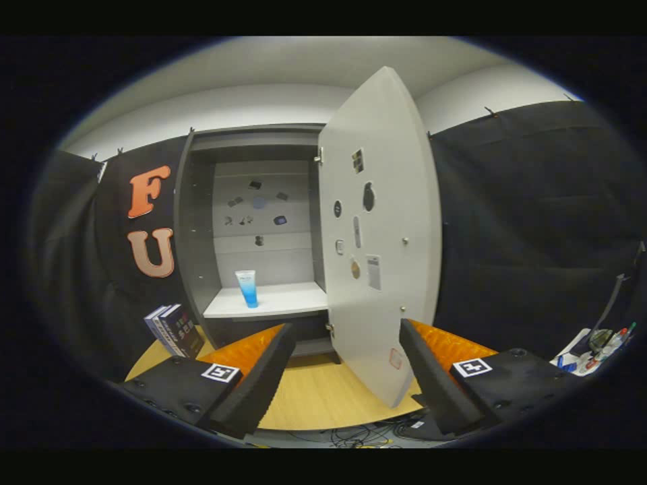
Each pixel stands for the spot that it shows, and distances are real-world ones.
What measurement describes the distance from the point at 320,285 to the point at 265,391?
661 millimetres

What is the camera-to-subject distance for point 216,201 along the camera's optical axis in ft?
2.383

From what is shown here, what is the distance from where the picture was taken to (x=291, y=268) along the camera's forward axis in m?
0.810

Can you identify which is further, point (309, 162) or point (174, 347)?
point (309, 162)

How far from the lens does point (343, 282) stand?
0.478m

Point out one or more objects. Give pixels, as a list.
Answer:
- door [379,228]
- white shelf [275,300]
- cabinet [195,223]

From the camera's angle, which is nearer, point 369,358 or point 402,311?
point 402,311

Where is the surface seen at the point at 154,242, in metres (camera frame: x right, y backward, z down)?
(-0.846, -0.863, -0.010)

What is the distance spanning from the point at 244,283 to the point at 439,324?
3.882 ft

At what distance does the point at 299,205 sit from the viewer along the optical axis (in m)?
0.809

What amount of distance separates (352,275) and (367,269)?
6.6cm

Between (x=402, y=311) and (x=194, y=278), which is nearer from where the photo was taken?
(x=402, y=311)

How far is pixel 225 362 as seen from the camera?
0.091 metres

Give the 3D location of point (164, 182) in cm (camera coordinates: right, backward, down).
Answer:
(-90.4, -95.6, -39.4)

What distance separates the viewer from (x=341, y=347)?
0.530 metres

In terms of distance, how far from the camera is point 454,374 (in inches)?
2.66

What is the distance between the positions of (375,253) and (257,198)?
0.573 metres

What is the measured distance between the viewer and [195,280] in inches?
19.97
